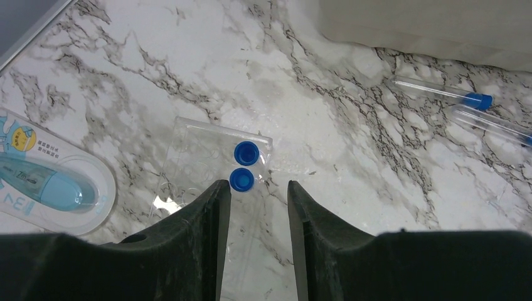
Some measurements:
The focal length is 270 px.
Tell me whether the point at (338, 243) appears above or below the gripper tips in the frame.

Below.

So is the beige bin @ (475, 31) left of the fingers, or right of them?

Right.

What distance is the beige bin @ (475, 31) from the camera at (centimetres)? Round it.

~18 cm.

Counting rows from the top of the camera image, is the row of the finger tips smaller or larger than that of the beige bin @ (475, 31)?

Larger.

